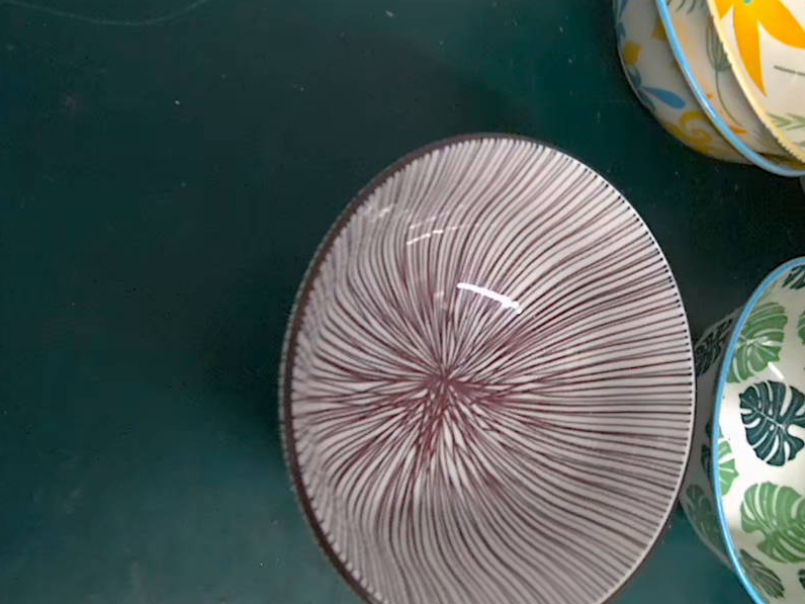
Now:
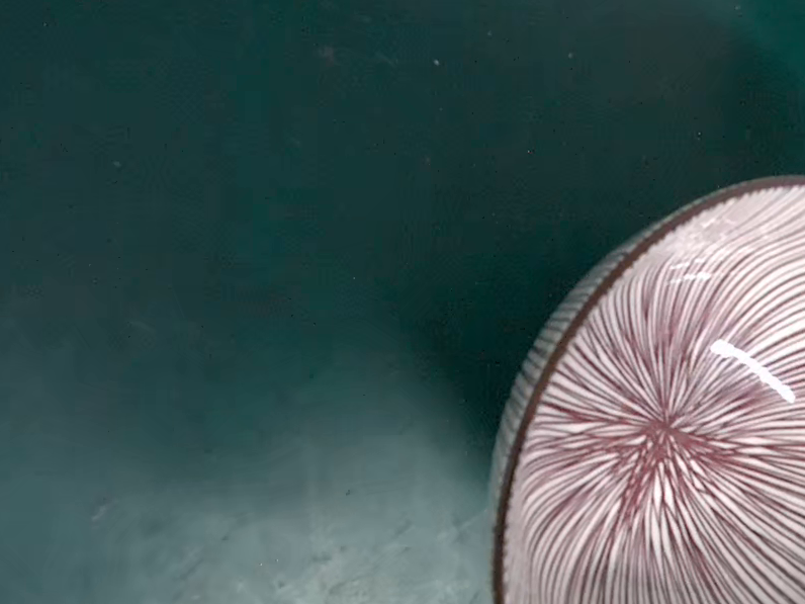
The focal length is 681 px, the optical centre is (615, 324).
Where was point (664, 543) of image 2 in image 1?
[462, 477]
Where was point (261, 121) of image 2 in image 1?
[8, 166]
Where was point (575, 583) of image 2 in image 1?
[383, 514]
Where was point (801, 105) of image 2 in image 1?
[510, 115]
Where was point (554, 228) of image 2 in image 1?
[313, 232]
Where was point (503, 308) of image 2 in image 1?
[277, 305]
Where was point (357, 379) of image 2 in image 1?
[143, 386]
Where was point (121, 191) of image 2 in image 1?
out of view
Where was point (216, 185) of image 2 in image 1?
out of view
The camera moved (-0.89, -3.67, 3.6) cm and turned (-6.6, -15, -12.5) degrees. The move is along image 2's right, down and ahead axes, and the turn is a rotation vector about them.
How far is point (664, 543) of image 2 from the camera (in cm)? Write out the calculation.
In image 1: (462, 477)
Lens distortion: small, but non-square pixels can throw off triangulation
Depth by eye ≈ 16.6 cm
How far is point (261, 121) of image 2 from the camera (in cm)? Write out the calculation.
In image 1: (8, 166)
Lens distortion: small, but non-square pixels can throw off triangulation
Depth by eye ≈ 13.3 cm
